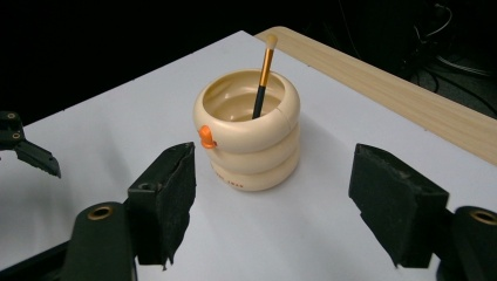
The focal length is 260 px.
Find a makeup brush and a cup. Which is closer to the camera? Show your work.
Makeup brush: pixel (271, 39), depth ≈ 24.7 cm
Cup: pixel (251, 145), depth ≈ 22.0 cm
Comparison: 22.0 < 24.7
Answer: cup
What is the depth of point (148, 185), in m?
0.068
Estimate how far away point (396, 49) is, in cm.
121.7
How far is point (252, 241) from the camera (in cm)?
24.3
